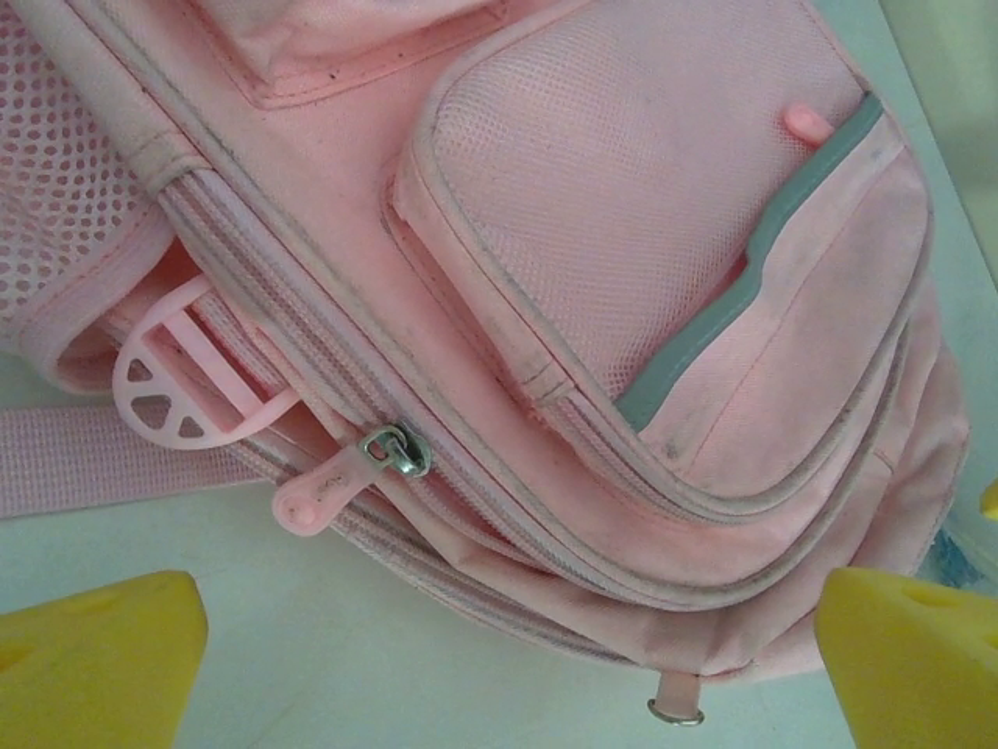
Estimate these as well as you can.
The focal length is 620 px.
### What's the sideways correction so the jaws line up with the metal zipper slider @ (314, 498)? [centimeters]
4.4 centimeters left

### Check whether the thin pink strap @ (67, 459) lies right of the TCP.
No

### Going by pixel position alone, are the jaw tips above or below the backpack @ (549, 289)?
Below

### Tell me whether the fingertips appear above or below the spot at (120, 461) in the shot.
Below

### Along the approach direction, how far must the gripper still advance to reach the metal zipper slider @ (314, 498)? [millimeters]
42 millimeters

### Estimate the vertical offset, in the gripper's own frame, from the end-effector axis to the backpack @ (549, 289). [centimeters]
2.6 centimeters up

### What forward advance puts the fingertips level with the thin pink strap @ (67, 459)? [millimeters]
56 millimeters

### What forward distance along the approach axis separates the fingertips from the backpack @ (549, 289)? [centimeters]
7.2 centimeters

